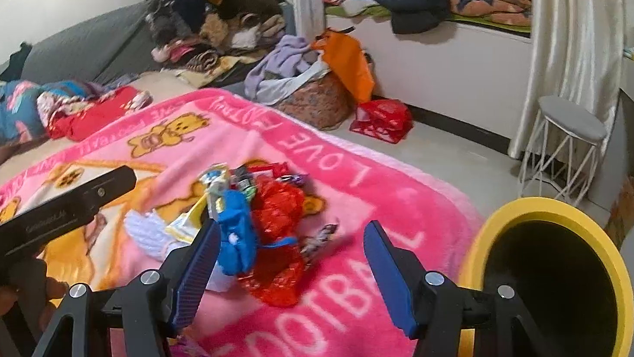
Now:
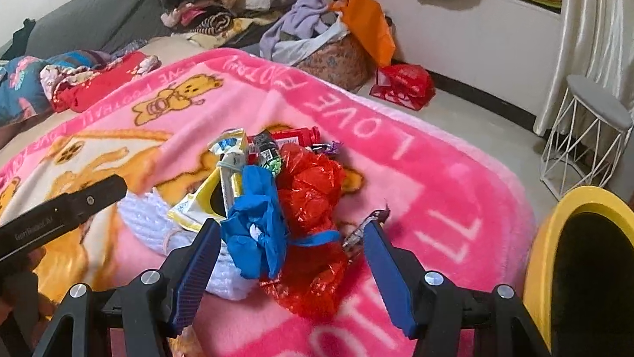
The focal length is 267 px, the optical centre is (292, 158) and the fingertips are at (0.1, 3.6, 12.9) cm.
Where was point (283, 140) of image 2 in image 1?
[258, 173]
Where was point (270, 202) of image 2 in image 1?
[243, 214]
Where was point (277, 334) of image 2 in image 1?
[250, 319]
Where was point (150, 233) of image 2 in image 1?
[151, 243]
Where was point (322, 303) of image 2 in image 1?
[285, 295]
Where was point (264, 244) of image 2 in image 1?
[239, 247]
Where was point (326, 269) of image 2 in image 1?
[287, 268]
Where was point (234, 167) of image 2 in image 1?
[219, 193]
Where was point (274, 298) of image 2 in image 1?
[248, 290]
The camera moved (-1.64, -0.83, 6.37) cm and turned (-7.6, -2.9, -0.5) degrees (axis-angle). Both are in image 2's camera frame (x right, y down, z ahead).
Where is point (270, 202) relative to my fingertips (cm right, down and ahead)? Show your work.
Same point in image 1: (243, 214)
Lens distortion: small
With the camera's turn undone = (243, 214) rotated by (7.6, 2.9, 0.5) degrees = (257, 177)
Disparity in y = 177 − 202 = -25 px
Pixels from centre = 177 − 158 = 19 px
Depth = (focal length × move down − pixels from centre × move ahead) / disparity = (267 × (-0.83) − 19 × 6.37) / (-25) = (-221.61 − 121.03) / (-25) = -342.64 / (-25) = 13.7 cm
Right of the camera = (x − centre x) × depth / focal length = (270 − 292) × 13.7 / 267 = -1.1 cm
Down from the camera = (y − centre y) × depth / focal length = (202 − 158) × 13.7 / 267 = 2.3 cm
From the fingertips = (right, down, depth) − fingertips = (-1.1, 2.3, 13.7) − (0.1, 3.6, 12.9) = (-1.2, -1.3, 0.8) cm
Between the fingers? maybe
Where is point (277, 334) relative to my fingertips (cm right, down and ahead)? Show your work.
Same point in image 1: (250, 319)
Lens distortion: noticeable, but triangulation still works here
With the camera's turn undone = (250, 319) rotated by (7.6, 2.9, 0.5) degrees = (265, 273)
Disparity in y = 273 − 334 = -61 px
Pixels from centre = 273 − 158 = 115 px
Depth = (focal length × move down − pixels from centre × move ahead) / disparity = (267 × (-0.83) − 115 × 6.37) / (-61) = (-221.61 − 732.55) / (-61) = -954.16 / (-61) = 15.6 cm
Right of the camera ≈ -1.1 cm
Down from the camera ≈ 12.3 cm
From the fingertips = (right, down, depth) − fingertips = (-1.1, 12.3, 15.6) − (0.1, 3.6, 12.9) = (-1.2, 8.7, 2.7) cm
Between the fingers? no
